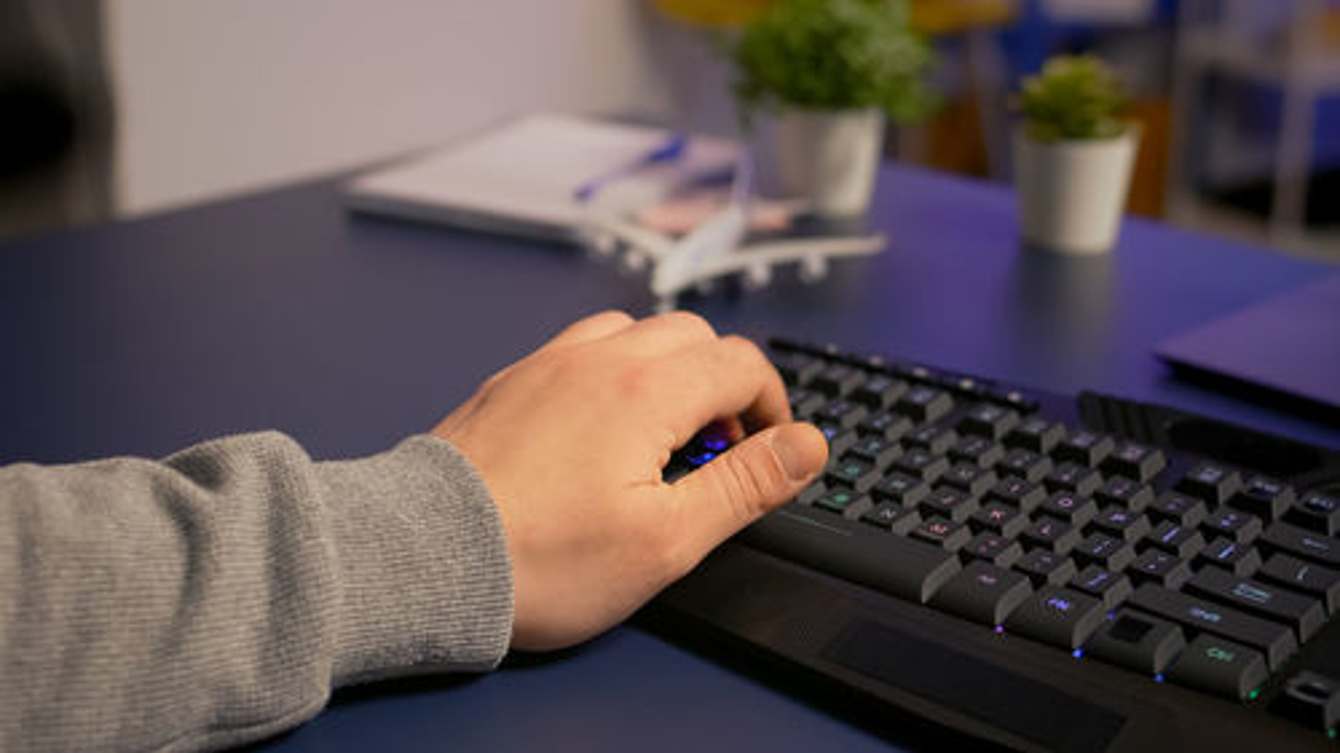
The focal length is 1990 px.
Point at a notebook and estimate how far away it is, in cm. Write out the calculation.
Position in the image: (534, 175)
Endpoints: (347, 196), (738, 151)
Size in the image = sqrt((738 - 347)^2 + (196 - 151)^2) = 394 px
Actual size: about 21.3 cm
Depth = focal length * actual size / size in the image = 1990 * 21.3 / 394 = 107.6 cm
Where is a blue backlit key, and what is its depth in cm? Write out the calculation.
Position in the image: (1218, 623)
Endpoints: (1134, 593), (1295, 649)
Size in the image = sqrt((1295 - 1134)^2 + (649 - 593)^2) = 170 px
Actual size: about 5.3 cm
Depth = focal length * actual size / size in the image = 1990 * 5.3 / 170 = 62.0 cm
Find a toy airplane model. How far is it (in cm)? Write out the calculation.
Position in the image: (711, 245)
Endpoints: (580, 234), (883, 247)
Size in the image = sqrt((883 - 580)^2 + (247 - 234)^2) = 303 px
Actual size: about 14.5 cm
Depth = focal length * actual size / size in the image = 1990 * 14.5 / 303 = 95.2 cm
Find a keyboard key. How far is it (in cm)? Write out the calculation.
Position in the image: (853, 550)
Endpoints: (749, 526), (952, 574)
Size in the image = sqrt((952 - 749)^2 + (574 - 526)^2) = 209 px
Actual size: about 6.9 cm
Depth = focal length * actual size / size in the image = 1990 * 6.9 / 209 = 65.7 cm
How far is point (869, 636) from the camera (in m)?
0.63
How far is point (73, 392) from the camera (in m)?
0.81
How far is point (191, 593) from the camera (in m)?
0.60
